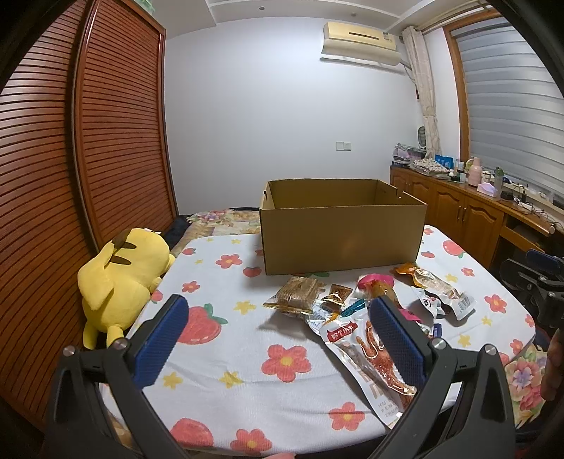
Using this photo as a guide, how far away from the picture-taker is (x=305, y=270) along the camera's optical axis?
0.376m

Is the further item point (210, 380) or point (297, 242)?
point (297, 242)

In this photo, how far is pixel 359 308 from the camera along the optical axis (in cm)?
26.3

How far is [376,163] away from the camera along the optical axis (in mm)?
2148

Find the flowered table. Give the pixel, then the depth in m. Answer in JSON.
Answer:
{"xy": [247, 371], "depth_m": 0.204}

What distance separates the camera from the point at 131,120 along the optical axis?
2.369 ft

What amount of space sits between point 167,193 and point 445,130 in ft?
8.158

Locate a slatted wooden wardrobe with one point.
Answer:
(88, 141)

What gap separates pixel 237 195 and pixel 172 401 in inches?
85.76

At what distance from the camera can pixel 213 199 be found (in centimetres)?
222.9

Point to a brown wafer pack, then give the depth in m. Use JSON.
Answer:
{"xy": [295, 292], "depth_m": 0.276}

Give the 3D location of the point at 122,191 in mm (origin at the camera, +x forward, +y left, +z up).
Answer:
(715, 656, 178)

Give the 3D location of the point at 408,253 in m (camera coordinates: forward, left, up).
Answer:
(0.367, -0.249, -0.038)

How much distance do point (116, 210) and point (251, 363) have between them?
0.801m

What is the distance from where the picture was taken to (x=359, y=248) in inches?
14.07

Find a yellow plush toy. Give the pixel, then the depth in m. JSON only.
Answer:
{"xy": [122, 279], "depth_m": 0.504}

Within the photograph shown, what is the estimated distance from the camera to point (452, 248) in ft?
1.332

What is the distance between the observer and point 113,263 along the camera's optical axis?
52.7cm

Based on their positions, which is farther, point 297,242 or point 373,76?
point 373,76

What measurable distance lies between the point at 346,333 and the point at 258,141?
6.828 ft

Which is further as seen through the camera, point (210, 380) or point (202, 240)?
point (202, 240)
